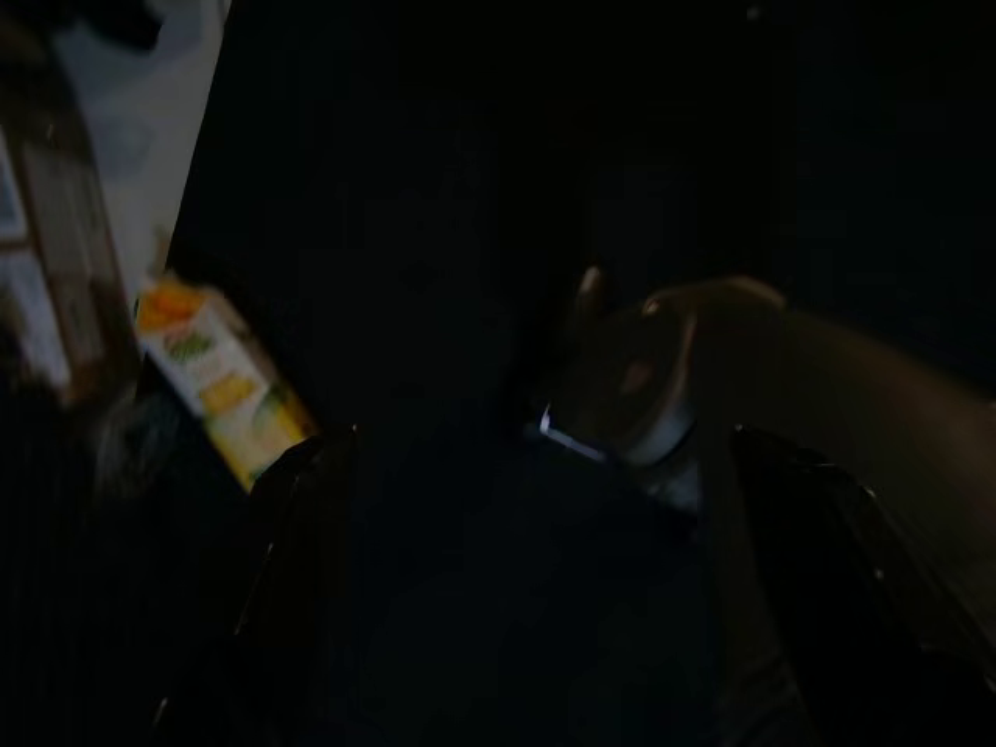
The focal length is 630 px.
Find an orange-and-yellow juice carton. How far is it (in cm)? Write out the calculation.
Position in the image: (218, 383)
Opposite edges: (183, 398), (257, 347)
Apparent size = √((257 − 183)² + (398 − 347)²) = 90 px
Real size ≈ 7.5 cm
Distance = focal length × real size ÷ apparent size = 630 × 7.5 ÷ 90 = 52.5 cm
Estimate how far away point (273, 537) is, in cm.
7.5
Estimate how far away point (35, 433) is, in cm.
45.4
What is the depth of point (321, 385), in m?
0.587
